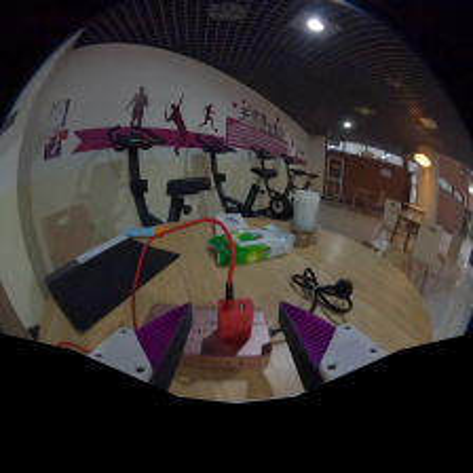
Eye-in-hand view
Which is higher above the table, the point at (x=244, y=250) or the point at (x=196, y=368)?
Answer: the point at (x=244, y=250)
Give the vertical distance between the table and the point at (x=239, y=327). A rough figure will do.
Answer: 0.06 m
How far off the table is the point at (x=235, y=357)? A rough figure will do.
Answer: 0.03 m
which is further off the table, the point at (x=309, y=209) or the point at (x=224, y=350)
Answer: the point at (x=309, y=209)
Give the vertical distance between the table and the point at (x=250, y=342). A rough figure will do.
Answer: 0.03 m
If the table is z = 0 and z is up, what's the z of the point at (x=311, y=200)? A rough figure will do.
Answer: 0.13 m
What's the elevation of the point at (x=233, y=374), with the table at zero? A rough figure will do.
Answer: 0.00 m
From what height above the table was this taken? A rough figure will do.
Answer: 0.21 m
